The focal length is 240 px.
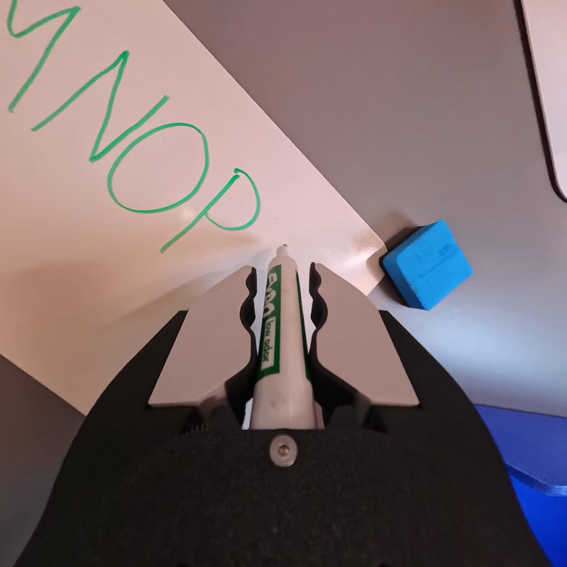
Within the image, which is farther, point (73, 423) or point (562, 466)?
point (73, 423)

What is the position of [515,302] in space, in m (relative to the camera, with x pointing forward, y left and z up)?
(0.207, -0.203, -0.017)

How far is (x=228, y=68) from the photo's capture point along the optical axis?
16.3cm

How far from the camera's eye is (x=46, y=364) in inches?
5.98

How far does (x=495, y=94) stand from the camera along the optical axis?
0.642ft

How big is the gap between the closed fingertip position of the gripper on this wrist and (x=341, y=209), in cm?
7.3

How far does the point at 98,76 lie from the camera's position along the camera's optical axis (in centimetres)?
15.0

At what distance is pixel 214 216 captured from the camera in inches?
6.49

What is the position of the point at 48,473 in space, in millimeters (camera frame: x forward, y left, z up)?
(154, 153, -123)

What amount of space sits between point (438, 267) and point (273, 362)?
0.154 m

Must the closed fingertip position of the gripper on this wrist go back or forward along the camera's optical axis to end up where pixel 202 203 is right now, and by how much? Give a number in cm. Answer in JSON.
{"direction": "forward", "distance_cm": 1.9}

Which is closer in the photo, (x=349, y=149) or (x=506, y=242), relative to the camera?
(x=349, y=149)

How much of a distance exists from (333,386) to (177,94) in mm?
198

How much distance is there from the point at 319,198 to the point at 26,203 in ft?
0.619

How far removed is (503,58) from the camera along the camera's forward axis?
195mm

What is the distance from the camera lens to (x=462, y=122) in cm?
19.2

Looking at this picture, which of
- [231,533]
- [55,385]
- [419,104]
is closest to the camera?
[231,533]

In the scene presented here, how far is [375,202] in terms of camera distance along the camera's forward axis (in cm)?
18.4

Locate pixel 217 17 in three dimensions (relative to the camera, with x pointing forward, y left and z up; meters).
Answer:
(0.160, 0.044, 0.179)

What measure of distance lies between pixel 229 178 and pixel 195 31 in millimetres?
97

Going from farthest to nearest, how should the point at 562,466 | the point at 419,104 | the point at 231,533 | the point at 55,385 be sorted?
the point at 419,104, the point at 55,385, the point at 562,466, the point at 231,533

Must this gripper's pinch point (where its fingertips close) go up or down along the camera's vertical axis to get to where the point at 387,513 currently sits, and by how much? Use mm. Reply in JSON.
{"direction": "down", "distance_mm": 48}

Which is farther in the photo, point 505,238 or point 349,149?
point 505,238

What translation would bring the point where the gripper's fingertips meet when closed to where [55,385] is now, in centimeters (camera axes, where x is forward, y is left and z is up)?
(0.9, 14.6, -7.4)

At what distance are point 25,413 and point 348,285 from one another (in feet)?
0.703

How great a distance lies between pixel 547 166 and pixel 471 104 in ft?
0.294

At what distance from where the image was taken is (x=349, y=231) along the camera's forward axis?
7.11 inches
